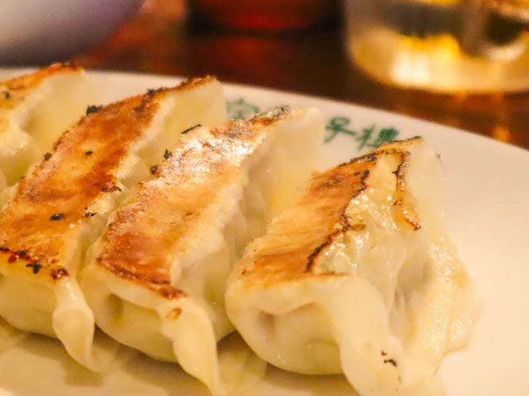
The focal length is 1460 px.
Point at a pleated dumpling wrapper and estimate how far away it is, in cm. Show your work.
Location: (80, 211)
Opposite edges: (9, 323), (185, 81)
Size in the image = √((185 - 9)² + (323 - 81)²) = 299 px
Real size ≈ 6.3 cm
Depth = focal length · real size / size in the image = 1460 · 6.3 / 299 = 30.8 cm
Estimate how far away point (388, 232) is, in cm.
29.1
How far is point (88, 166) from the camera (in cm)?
32.2
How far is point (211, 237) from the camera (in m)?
0.292
